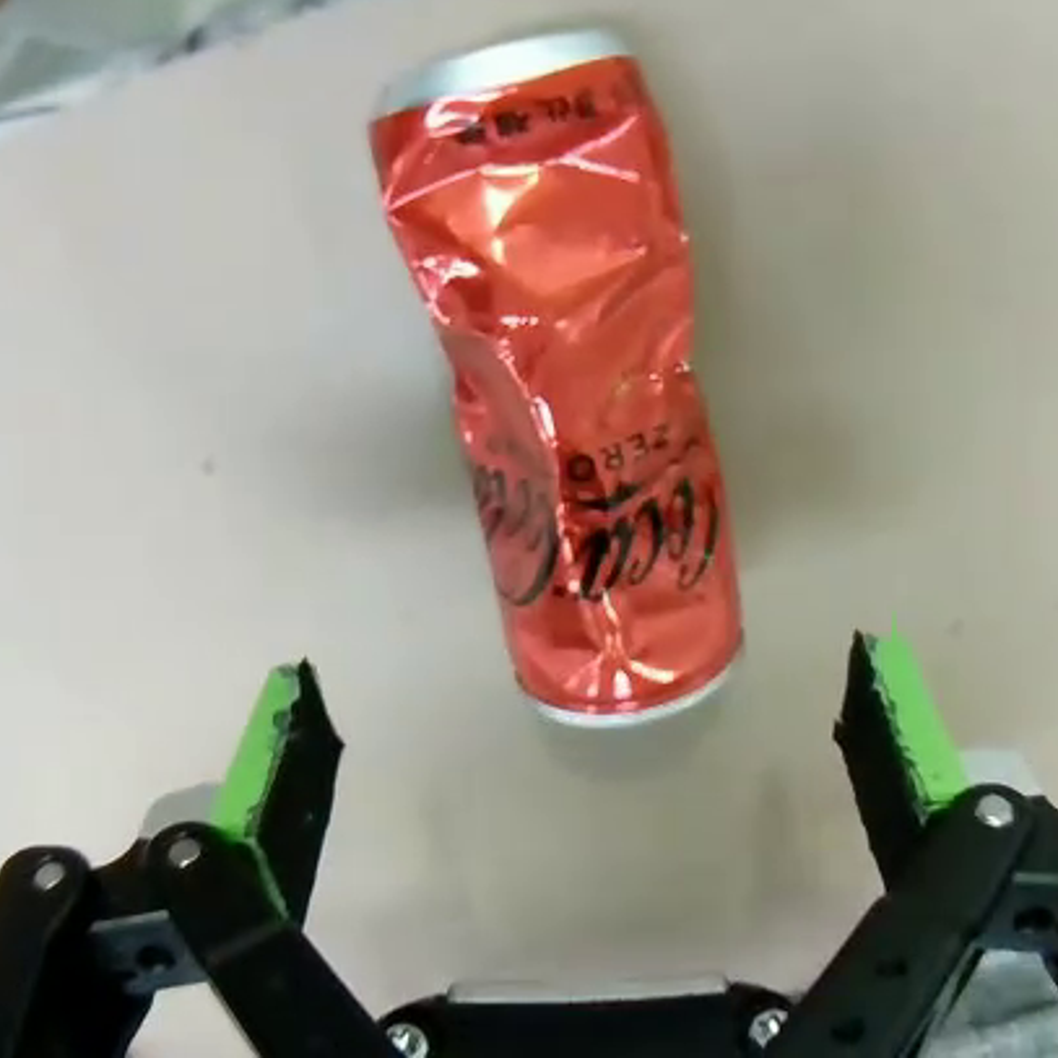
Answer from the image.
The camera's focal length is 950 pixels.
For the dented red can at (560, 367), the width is 4 cm.
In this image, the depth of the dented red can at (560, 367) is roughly 16 cm.
